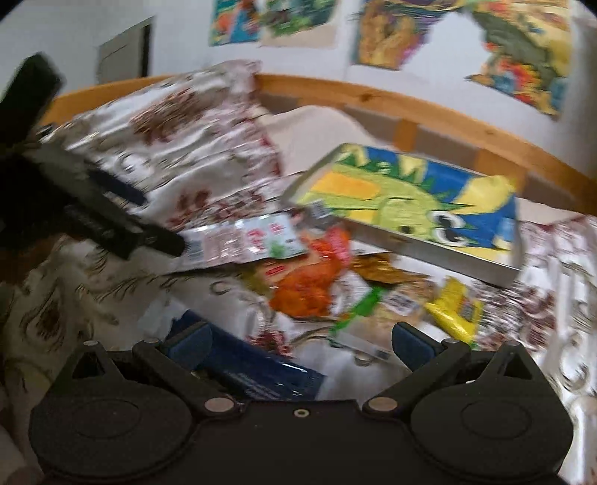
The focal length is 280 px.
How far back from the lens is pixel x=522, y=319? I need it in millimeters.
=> 223 mm
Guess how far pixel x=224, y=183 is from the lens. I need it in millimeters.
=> 442 mm
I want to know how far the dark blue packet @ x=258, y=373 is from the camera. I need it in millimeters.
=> 194 mm
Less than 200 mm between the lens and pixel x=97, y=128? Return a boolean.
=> false
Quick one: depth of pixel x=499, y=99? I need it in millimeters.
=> 421 mm
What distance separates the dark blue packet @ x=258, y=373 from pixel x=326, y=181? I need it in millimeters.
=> 374 mm
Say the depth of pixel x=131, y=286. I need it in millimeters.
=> 241 mm
